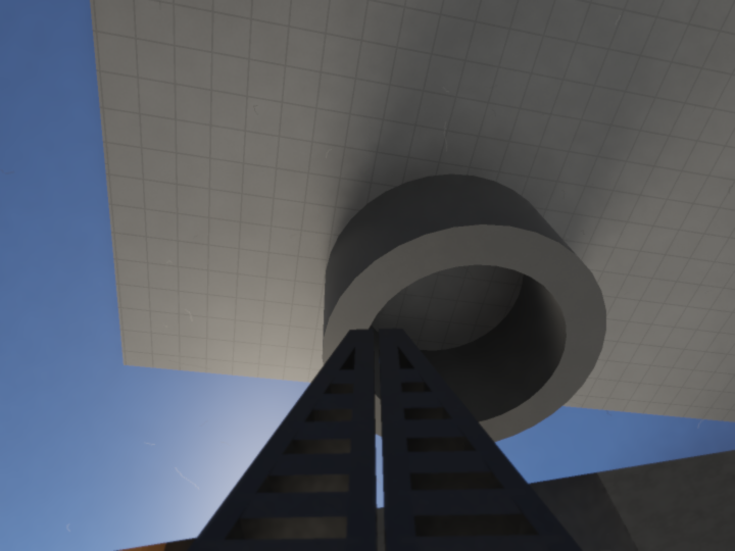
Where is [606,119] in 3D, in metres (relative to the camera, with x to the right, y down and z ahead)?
(0.092, -0.060, 0.188)

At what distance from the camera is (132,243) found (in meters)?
0.204

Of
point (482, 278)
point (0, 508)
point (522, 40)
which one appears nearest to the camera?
point (522, 40)

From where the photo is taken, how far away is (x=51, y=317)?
0.729 ft

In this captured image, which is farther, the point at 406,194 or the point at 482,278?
the point at 482,278

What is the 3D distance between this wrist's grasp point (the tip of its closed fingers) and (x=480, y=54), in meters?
0.128

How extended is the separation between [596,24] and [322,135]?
0.104 meters

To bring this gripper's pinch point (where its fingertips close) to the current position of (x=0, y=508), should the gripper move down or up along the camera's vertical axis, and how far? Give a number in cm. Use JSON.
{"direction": "down", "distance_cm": 12.1}

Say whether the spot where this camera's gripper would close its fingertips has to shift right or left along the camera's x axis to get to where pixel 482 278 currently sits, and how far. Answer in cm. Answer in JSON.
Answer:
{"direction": "right", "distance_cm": 5.0}

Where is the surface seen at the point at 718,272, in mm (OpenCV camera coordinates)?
(164, -1, 228)

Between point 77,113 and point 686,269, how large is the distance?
264mm

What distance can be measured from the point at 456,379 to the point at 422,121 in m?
0.114

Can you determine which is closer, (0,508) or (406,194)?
(406,194)

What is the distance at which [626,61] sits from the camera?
178 millimetres

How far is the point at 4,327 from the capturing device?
223 mm

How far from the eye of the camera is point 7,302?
8.53 inches

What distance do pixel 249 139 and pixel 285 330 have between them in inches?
3.55

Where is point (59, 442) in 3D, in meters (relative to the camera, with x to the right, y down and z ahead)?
(-0.165, 0.090, 0.263)

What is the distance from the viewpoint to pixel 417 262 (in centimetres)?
16.1

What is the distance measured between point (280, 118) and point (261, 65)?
19mm

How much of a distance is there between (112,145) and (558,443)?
274mm

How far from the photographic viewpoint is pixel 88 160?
187mm

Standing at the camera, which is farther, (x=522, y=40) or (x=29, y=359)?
(x=29, y=359)

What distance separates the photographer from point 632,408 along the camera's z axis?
10.71 inches

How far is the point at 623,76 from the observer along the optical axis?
0.592ft

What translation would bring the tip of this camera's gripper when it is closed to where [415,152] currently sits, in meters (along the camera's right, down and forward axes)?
(0.017, -0.064, 0.094)

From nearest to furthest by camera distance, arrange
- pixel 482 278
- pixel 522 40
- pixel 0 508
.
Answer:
pixel 522 40
pixel 482 278
pixel 0 508
